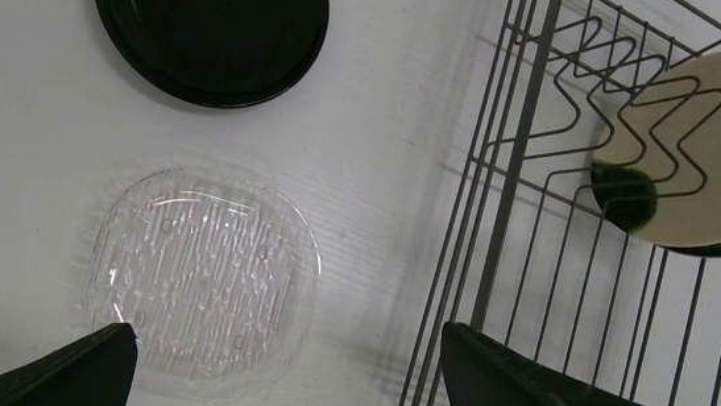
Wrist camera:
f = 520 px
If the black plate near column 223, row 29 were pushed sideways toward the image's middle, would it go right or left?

Right

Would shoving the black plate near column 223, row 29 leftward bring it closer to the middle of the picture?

No

